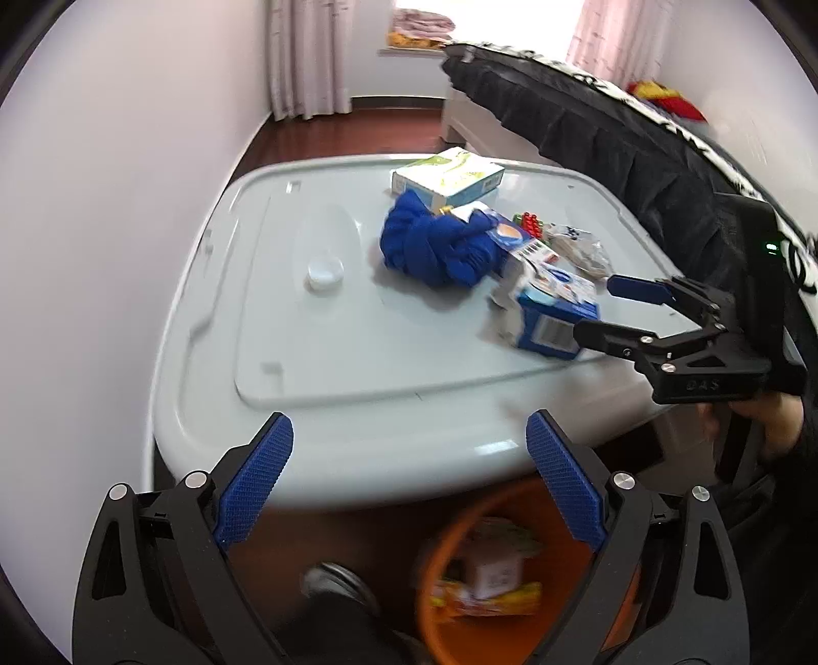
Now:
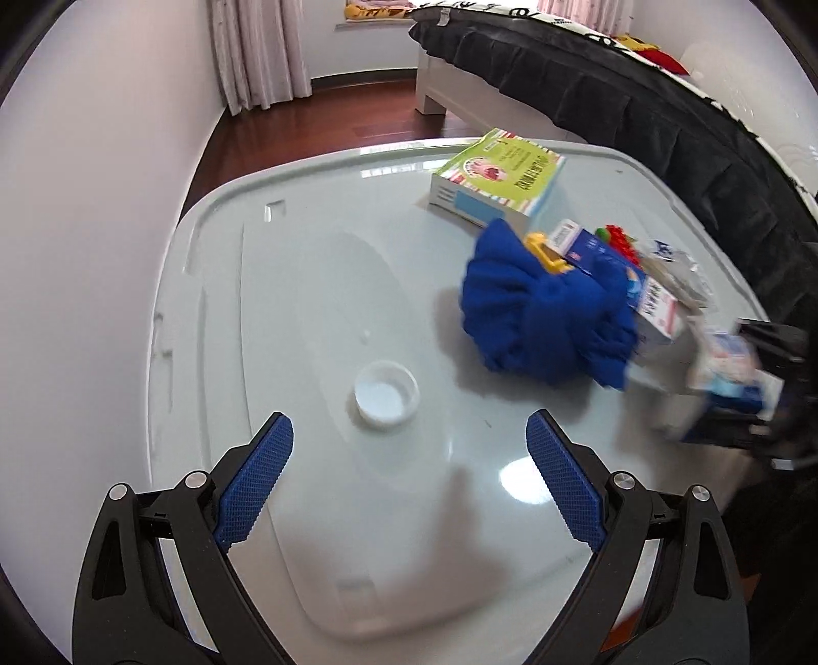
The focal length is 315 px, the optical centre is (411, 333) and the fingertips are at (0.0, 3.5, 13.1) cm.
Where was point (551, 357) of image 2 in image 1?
[420, 258]
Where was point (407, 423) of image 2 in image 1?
[333, 291]
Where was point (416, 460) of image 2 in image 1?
[333, 311]
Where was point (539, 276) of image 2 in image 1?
[420, 215]
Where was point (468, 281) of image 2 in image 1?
[387, 220]
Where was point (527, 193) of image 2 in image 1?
[455, 185]
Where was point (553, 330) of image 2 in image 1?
[421, 242]
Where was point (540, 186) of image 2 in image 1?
[469, 182]
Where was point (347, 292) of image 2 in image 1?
[324, 231]
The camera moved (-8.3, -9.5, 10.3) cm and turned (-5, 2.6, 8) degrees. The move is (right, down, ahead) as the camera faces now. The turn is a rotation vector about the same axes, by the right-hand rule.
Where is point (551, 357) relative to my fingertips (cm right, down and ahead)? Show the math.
In image 1: (420, 258)
Lens distortion: small
Corrected for the turn = (420, 258) rotated by (5, -2.6, -8) degrees = (393, 229)
Disparity in x = 393 - 551 = -158 px
Pixels from centre = 393 - 411 = -18 px
Depth = (focal length * move right - pixels from centre * move ahead) / disparity = (315 * (-8.3) - (-18) * 10.3) / (-158) = (-2614.5 - (-185.4)) / (-158) = -2429.1 / (-158) = 15.4 cm
Right of the camera: about 7.3 cm
Down from the camera: about 1.3 cm
From the fingertips = (right, down, depth) - fingertips = (7.3, 1.3, 15.4) - (0.0, 3.5, 13.1) = (7.3, -2.2, 2.3) cm
Would closing now pinch that exact spot? no
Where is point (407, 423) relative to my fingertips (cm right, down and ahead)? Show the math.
In image 1: (333, 291)
Lens distortion: small
Corrected for the turn = (333, 291) rotated by (5, -2.6, -8) degrees = (309, 275)
Disparity in y = 275 - 423 = -148 px
Pixels from centre = 275 - 333 = -58 px
Depth = (focal length * move down - pixels from centre * move ahead) / disparity = (315 * (-9.5) - (-58) * 10.3) / (-148) = (-2992.5 - (-597.4)) / (-148) = -2395.1 / (-148) = 16.2 cm
Right of the camera: about -0.2 cm
Down from the camera: about 4.8 cm
From the fingertips = (right, down, depth) - fingertips = (-0.2, 4.8, 16.2) - (0.0, 3.5, 13.1) = (-0.2, 1.3, 3.1) cm
Would closing now pinch that exact spot? no
